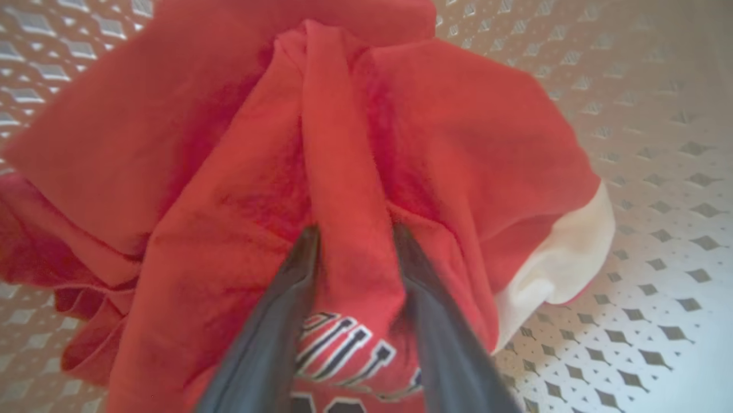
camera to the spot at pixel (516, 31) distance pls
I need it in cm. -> From the viewpoint of this photo, the spot at pixel (516, 31) is 21.3 centimetres away.
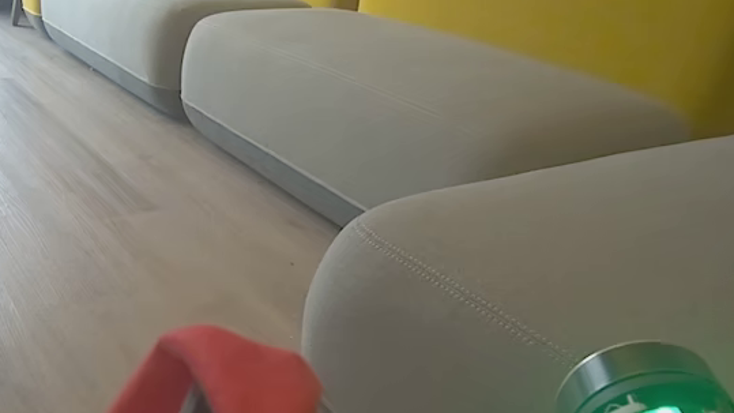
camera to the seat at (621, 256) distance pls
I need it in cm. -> From the viewpoint of this photo, the seat at (621, 256) is 67.6 centimetres away.
